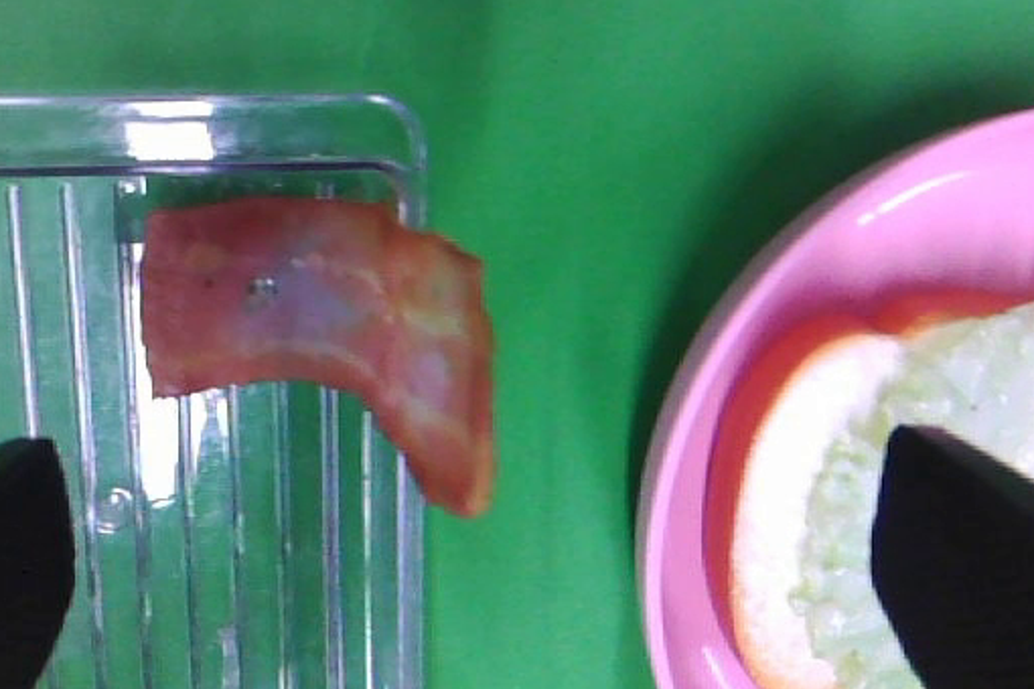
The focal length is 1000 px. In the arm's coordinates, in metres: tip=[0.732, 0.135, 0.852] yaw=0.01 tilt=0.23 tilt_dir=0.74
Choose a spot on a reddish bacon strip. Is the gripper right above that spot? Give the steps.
Reddish bacon strip: pixel (266, 288)
Going straight down, the gripper lands at: (422, 378)
Error right in the picture ≈ -0.026 m
Error up in the picture ≈ -0.003 m
Picture right, in the arm's axes = (cos(yaw), sin(yaw)) = (cos(0.01), sin(0.01)) = (1.000, 0.010)
Picture up, in the arm's axes = (-sin(yaw), cos(yaw)) = (-0.010, 1.000)
Move = error right × picture right + error up × picture up = -0.026 × (1.000, 0.010) + (-0.003) × (-0.010, 1.000) = (-0.026, -0.003) m
Target = tip + move = (0.732, 0.135) + (-0.026, -0.003) = (0.706, 0.132) m
Distance to move = √((-0.026)² + (-0.003)²) = 0.026 m
Lined up (within 0.02 m)? 0.026 ≥ 0.02, so no
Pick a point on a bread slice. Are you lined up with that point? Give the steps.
Bread slice: pixel (834, 384)
Going straight down, the gripper lands at: (422, 378)
Error right in the picture ≈ 0.101 m
Error up in the picture ≈ -0.023 m
Picture right, in the arm's axes = (cos(yaw), sin(yaw)) = (cos(0.01), sin(0.01)) = (1.000, 0.010)
Picture up, in the arm's axes = (-sin(yaw), cos(yaw)) = (-0.010, 1.000)
Move = error right × picture right + error up × picture up = 0.101 × (1.000, 0.010) + (-0.023) × (-0.010, 1.000) = (0.101, -0.022) m
Target = tip + move = (0.732, 0.135) + (0.101, -0.022) = (0.833, 0.113) m
Distance to move = √(0.101² + (-0.022)²) = 0.103 m
Lined up (within 0.02 m)? 0.103 ≥ 0.02, so no
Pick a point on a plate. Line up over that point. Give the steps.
Plate: pixel (1006, 203)
Going straight down, the gripper lands at: (422, 378)
Error right in the picture ≈ 0.152 m
Error up in the picture ≈ 0.015 m
Picture right, in the arm's axes = (cos(yaw), sin(yaw)) = (cos(0.01), sin(0.01)) = (1.000, 0.010)
Picture up, in the arm's axes = (-sin(yaw), cos(yaw)) = (-0.010, 1.000)
Move = error right × picture right + error up × picture up = 0.152 × (1.000, 0.010) + 0.015 × (-0.010, 1.000) = (0.152, 0.017) m
Target = tip + move = (0.732, 0.135) + (0.152, 0.017) = (0.884, 0.152) m
Distance to move = √(0.152² + 0.017²) = 0.153 m
Already lined up (within 0.02 m)? 0.153 ≥ 0.02, so no
